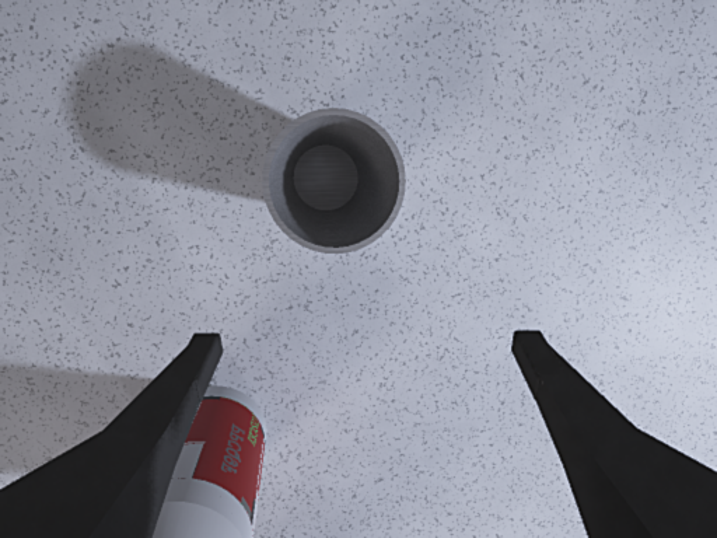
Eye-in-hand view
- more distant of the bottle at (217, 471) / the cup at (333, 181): The cup
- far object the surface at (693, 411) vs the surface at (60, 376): The surface at (693, 411)
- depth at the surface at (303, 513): 14.1 inches
